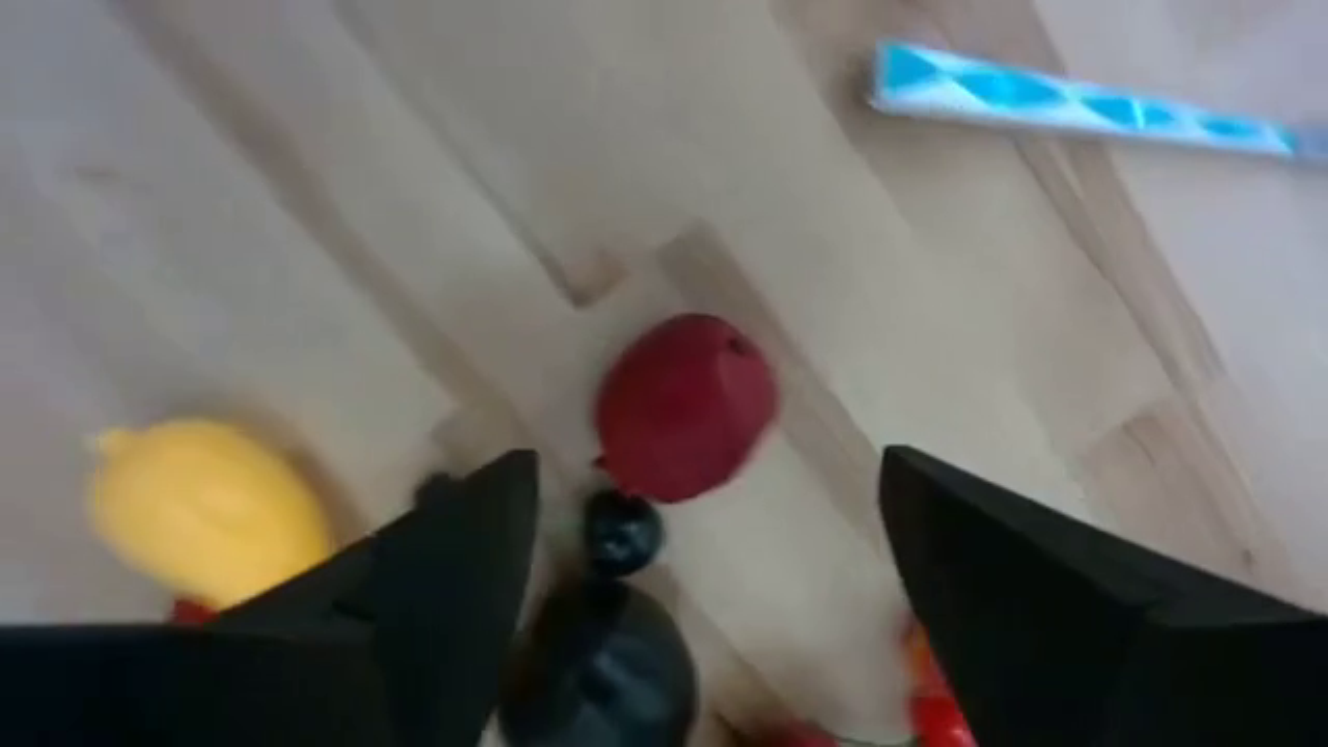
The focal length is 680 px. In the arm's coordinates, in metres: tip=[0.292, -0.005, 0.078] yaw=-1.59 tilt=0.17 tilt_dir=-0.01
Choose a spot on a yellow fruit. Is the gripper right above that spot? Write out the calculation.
Yellow fruit: pixel (210, 519)
Spot straight below the gripper: (706, 412)
Error right in the image ≈ -0.121 m
Error up in the image ≈ -0.029 m
Image right, in the arm's axes = (cos(yaw), sin(yaw)) = (cos(-1.59), sin(-1.59)) = (-0.019, -1.000)
Image up, in the arm's axes = (-sin(yaw), cos(yaw)) = (1.000, -0.019)
Move = error right × image right + error up × image up = -0.121 × (-0.019, -1.000) + (-0.029) × (1.000, -0.019) = (-0.027, 0.122) m
Goal = tip + move = (0.292, -0.005) + (-0.027, 0.122) = (0.265, 0.117) m
Distance to move = √((-0.027)² + 0.122²) = 0.125 m
Lined up (within 0.02 m)? 0.125 ≥ 0.02, so no
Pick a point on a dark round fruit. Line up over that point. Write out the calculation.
Dark round fruit: pixel (625, 526)
Spot straight below the gripper: (706, 412)
Error right in the image ≈ -0.020 m
Error up in the image ≈ -0.039 m
Image right, in the arm's axes = (cos(yaw), sin(yaw)) = (cos(-1.59), sin(-1.59)) = (-0.019, -1.000)
Image up, in the arm's axes = (-sin(yaw), cos(yaw)) = (1.000, -0.019)
Move = error right × image right + error up × image up = -0.020 × (-0.019, -1.000) + (-0.039) × (1.000, -0.019) = (-0.039, 0.021) m
Goal = tip + move = (0.292, -0.005) + (-0.039, 0.021) = (0.253, 0.016) m
Distance to move = √((-0.039)² + 0.021²) = 0.044 m
Lined up to begin with (within 0.02 m)? 0.044 ≥ 0.02, so no
